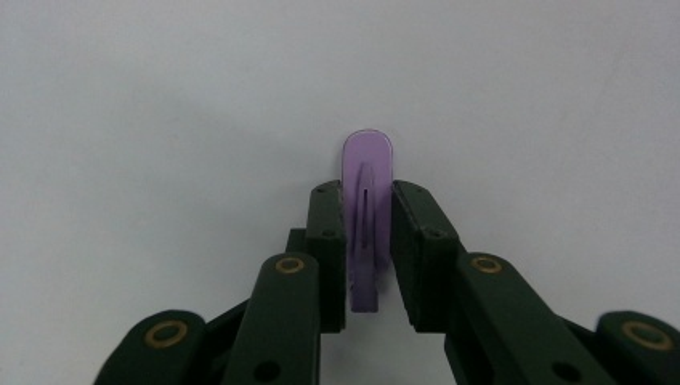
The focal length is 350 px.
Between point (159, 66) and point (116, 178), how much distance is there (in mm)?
38

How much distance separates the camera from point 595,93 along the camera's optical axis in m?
0.11

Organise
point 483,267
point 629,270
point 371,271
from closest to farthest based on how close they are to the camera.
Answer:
1. point 483,267
2. point 371,271
3. point 629,270

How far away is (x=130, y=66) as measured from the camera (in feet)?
0.35

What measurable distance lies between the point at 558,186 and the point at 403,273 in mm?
64

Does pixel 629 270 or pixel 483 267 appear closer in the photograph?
pixel 483 267

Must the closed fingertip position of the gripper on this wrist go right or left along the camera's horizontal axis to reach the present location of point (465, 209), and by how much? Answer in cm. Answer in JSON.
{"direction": "right", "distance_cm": 3.1}

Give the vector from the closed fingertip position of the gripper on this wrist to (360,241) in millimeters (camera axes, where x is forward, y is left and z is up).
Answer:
(-21, 3, -6)

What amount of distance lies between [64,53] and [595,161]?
0.17 metres

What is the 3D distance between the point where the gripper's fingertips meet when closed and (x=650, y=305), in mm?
98

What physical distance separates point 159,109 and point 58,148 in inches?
1.37

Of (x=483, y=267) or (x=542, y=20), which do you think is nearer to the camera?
(x=483, y=267)

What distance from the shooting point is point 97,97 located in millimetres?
108

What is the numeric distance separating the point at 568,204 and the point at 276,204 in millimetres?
93

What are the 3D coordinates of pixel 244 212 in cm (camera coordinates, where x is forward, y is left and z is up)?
(11.1, 3.0, -0.6)

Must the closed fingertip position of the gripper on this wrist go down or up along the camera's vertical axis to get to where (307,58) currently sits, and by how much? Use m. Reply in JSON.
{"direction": "up", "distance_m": 0.047}

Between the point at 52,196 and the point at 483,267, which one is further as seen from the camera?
the point at 52,196

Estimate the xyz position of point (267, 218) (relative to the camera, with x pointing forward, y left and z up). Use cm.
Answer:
(11.1, 2.3, -0.9)

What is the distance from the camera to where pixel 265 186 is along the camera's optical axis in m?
0.11

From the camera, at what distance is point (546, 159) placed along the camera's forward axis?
0.358 ft

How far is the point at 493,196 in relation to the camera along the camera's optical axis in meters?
0.11

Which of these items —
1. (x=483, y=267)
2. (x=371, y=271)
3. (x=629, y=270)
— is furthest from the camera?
(x=629, y=270)

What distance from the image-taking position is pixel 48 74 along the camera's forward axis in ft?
0.35

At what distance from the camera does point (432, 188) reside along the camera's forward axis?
0.11m

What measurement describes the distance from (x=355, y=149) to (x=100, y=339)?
10.5cm

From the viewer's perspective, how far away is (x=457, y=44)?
10.6 cm

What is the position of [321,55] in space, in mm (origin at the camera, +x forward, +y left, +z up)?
(107, 5, 42)
